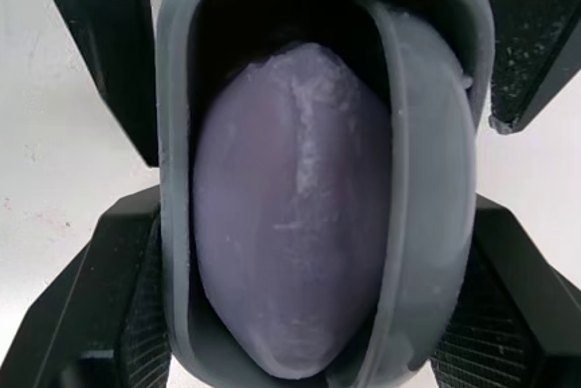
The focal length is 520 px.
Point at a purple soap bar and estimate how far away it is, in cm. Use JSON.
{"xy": [295, 140], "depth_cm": 5.6}
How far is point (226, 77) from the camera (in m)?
0.070
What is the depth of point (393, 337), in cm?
6.1
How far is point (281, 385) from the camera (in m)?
0.073
